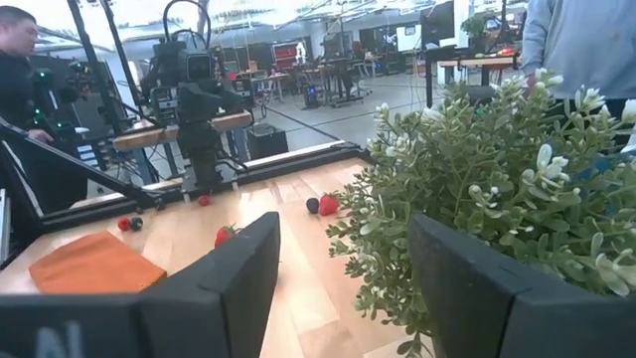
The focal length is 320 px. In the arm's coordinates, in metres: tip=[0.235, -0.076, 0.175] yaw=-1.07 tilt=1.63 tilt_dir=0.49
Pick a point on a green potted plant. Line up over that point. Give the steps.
Green potted plant: pixel (497, 199)
Going straight down, the gripper lands: below the image
Gap right in the image ~ 0.074 m
Gap up in the image ~ 0.047 m
Image right, in the arm's axes = (cos(yaw), sin(yaw)) = (cos(-1.07), sin(-1.07)) = (0.480, -0.877)
Image up, in the arm's axes = (-sin(yaw), cos(yaw)) = (0.877, 0.480)
Move = gap right * image right + gap up * image up = 0.074 * (0.480, -0.877) + 0.047 * (0.877, 0.480) = (0.077, -0.042) m
New position = tip + move = (0.235, -0.076) + (0.077, -0.042) = (0.312, -0.118) m
Distance to move = sqrt(0.077**2 + (-0.042)**2) = 0.088 m
Lined up already (within 0.02 m)? 0.088 >= 0.02, so no
